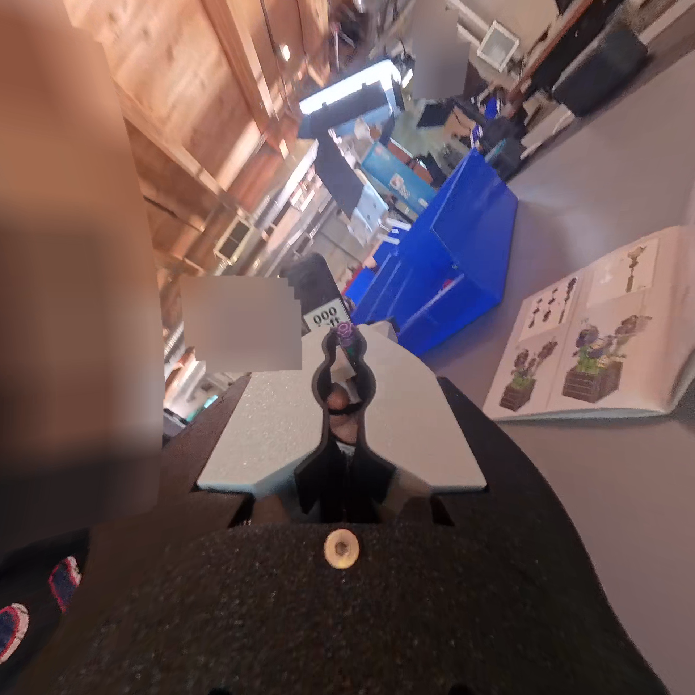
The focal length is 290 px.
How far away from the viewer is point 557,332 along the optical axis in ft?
0.620

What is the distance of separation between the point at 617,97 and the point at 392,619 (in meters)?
0.565

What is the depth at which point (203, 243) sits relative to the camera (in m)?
4.798

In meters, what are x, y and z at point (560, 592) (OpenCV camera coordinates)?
(0.035, 0.041, 0.048)

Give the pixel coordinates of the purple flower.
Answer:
(345,331)

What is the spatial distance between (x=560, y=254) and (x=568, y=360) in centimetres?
13.3

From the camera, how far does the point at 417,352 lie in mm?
377

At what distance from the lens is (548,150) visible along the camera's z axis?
1.504 feet

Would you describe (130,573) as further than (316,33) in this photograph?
No

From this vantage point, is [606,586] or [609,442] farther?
[609,442]

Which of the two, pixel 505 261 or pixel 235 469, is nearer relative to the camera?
pixel 235 469

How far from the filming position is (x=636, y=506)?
0.106 m

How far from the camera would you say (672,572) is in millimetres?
90

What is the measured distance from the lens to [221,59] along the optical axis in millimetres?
3112

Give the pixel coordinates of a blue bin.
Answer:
(443,256)

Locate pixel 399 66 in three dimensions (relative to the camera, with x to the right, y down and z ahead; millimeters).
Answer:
(145, -781, 809)

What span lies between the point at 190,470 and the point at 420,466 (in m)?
0.053

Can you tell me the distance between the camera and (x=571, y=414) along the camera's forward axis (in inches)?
5.82

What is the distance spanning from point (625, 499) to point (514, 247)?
0.305m
